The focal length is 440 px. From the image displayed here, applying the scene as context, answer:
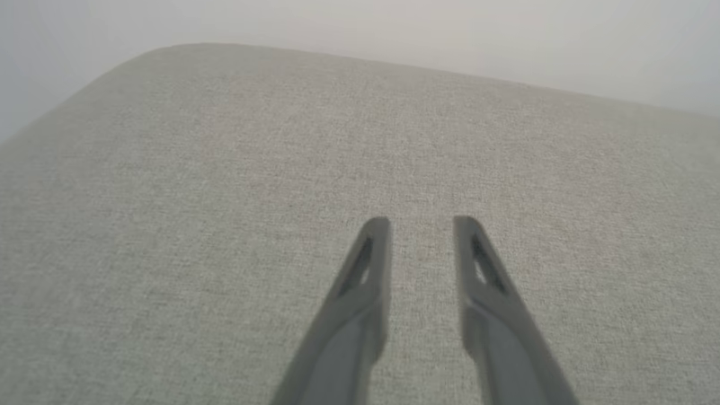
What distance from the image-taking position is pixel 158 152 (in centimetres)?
32.1

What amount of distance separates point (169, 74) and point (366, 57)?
285mm

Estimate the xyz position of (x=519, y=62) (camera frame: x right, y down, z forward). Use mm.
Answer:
(230, -204, 604)

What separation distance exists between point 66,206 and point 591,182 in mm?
323

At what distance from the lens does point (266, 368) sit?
0.673 feet

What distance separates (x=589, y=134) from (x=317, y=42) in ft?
1.392

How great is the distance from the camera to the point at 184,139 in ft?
1.087

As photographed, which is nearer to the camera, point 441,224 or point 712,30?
point 441,224

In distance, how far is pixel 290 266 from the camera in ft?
0.788

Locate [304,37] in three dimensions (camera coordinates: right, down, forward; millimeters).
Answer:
(-79, -234, 622)

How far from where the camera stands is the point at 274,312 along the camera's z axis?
222mm

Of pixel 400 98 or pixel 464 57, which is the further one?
pixel 464 57

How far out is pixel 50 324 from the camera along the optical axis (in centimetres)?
22.2

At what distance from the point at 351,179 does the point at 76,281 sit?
0.494 feet

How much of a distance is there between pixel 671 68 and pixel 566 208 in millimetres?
498

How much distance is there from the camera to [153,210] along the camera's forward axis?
0.897 ft

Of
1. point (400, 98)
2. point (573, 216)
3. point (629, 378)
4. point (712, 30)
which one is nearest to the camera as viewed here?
point (629, 378)

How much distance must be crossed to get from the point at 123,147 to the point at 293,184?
0.130 metres

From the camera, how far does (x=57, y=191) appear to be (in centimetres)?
29.0

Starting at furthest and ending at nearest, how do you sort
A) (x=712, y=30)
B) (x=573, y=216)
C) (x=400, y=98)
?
(x=712, y=30)
(x=400, y=98)
(x=573, y=216)

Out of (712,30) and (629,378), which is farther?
(712,30)

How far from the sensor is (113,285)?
23.5 centimetres

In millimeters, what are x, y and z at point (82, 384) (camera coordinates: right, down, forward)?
(-114, 75, 205)
